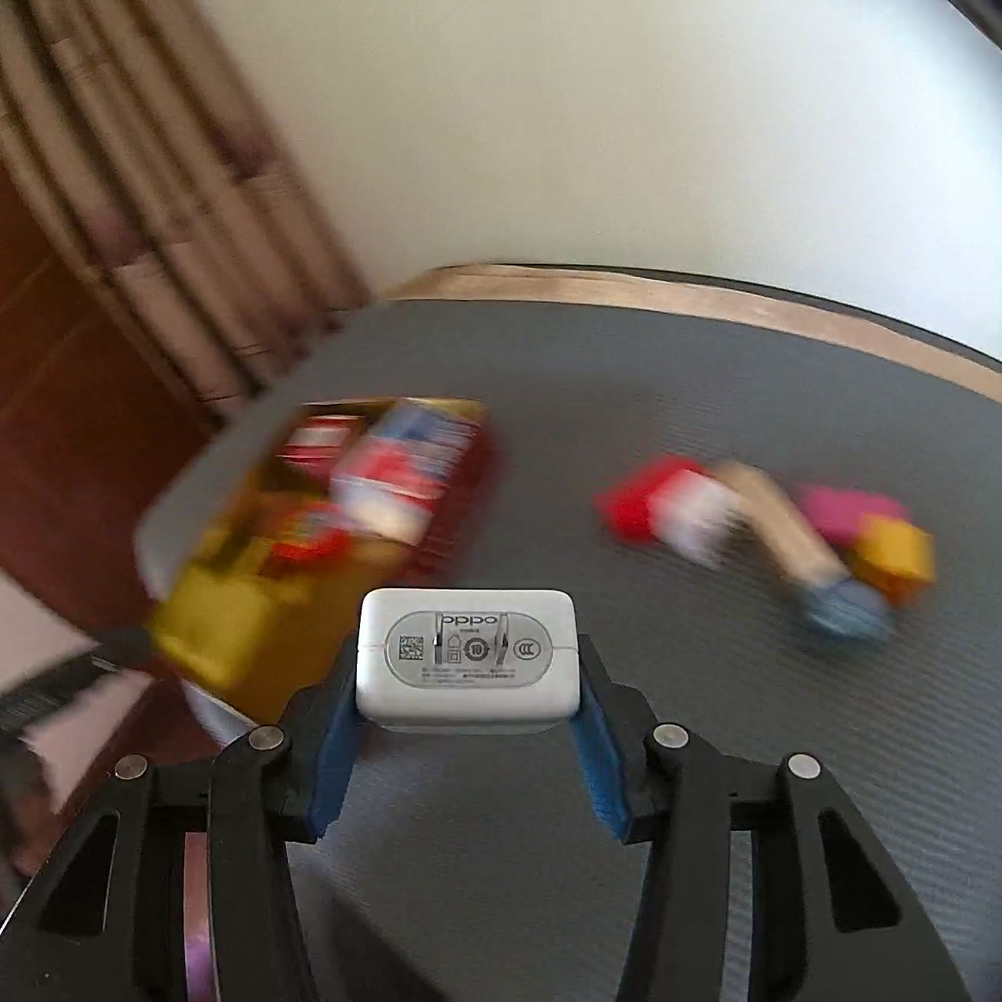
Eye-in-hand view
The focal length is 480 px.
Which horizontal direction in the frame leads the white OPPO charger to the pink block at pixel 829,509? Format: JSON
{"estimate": "right"}
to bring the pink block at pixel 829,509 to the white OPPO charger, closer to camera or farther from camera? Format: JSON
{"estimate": "closer"}
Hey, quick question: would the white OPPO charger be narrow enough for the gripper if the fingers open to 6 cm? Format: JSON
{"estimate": true}
